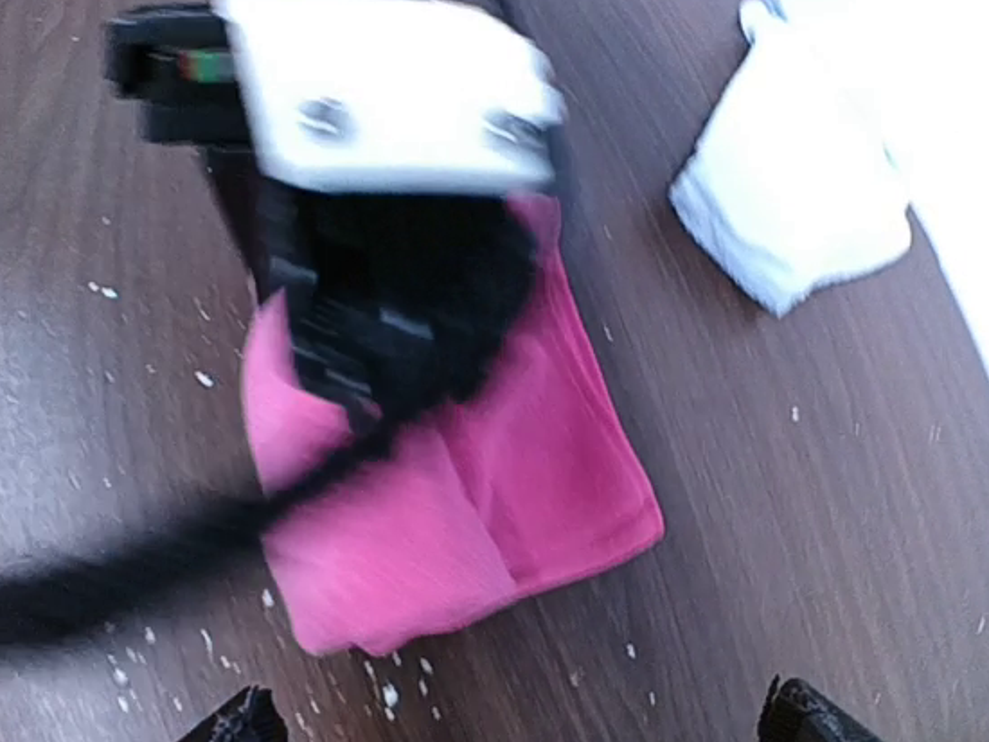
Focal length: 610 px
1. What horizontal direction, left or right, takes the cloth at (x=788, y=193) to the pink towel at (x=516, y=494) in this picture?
Left.
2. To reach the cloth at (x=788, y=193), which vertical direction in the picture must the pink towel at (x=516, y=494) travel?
Up.
